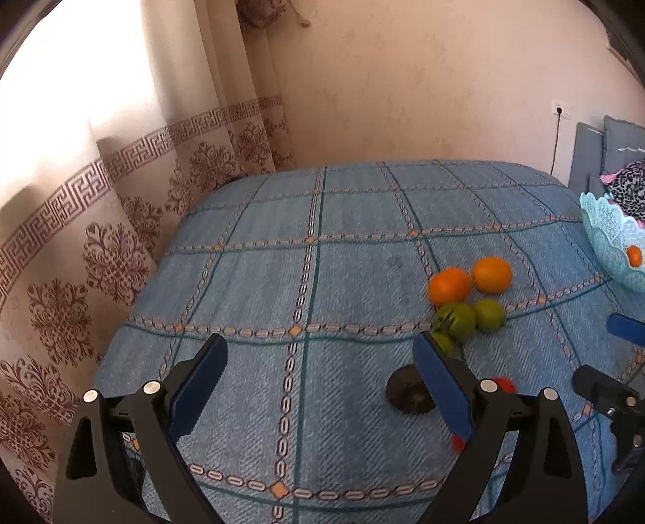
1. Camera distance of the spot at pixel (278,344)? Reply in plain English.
The spot at pixel (278,344) appears at a camera distance of 19.6 cm.
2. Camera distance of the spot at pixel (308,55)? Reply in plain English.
The spot at pixel (308,55) appears at a camera distance of 77.8 cm.
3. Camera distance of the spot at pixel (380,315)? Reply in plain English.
The spot at pixel (380,315) appears at a camera distance of 20.6 cm.
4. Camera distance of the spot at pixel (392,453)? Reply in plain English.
The spot at pixel (392,453) appears at a camera distance of 12.2 cm.
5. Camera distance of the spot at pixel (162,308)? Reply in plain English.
The spot at pixel (162,308) appears at a camera distance of 24.2 cm.
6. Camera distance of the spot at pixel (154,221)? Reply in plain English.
The spot at pixel (154,221) appears at a camera distance of 39.3 cm.
